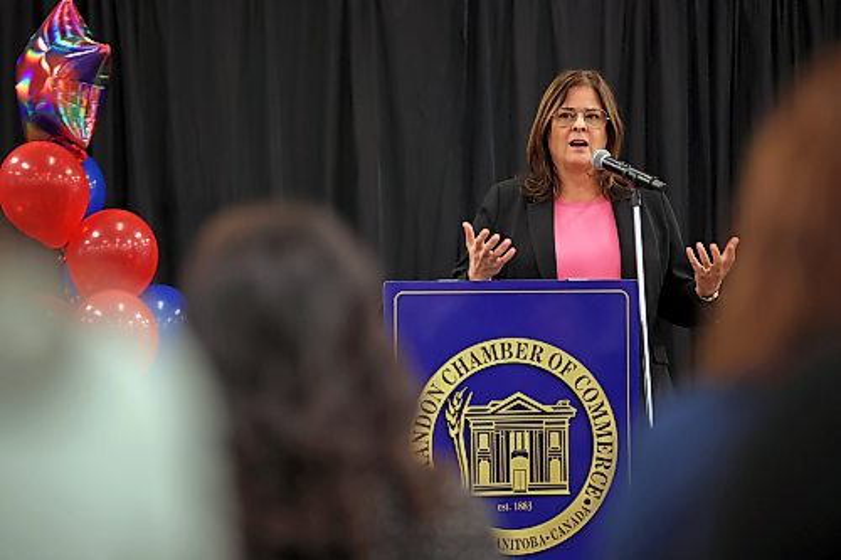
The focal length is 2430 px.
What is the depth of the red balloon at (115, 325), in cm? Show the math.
Edge pixels: (80, 300), (159, 343)
Real size parallel to the image plane ≈ 26.4 cm
Size in the image = √((159 - 80)² + (343 - 300)²) = 90 px
Depth = focal length · real size / size in the image = 2430 · 26.4 / 90 = 712.8 cm
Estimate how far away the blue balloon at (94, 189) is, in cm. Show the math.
Edge pixels: (90, 155), (93, 213)
Real size parallel to the image plane ≈ 19.1 cm
Size in the image = √((93 - 90)² + (213 - 155)²) = 58 px
Depth = focal length · real size / size in the image = 2430 · 19.1 / 58 = 800.2 cm
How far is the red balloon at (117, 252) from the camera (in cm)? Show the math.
Edge pixels: (64, 252), (158, 252)
Real size parallel to the image plane ≈ 28.9 cm
Size in the image = 158 - 64 = 94 px
Depth = focal length · real size / size in the image = 2430 · 28.9 / 94 = 747.1 cm
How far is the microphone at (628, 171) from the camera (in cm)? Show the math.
Edge pixels: (592, 155), (662, 190)
Real size parallel to the image plane ≈ 19.5 cm
Size in the image = √((662 - 592)² + (190 - 155)²) = 78 px
Depth = focal length · real size / size in the image = 2430 · 19.5 / 78 = 607.5 cm
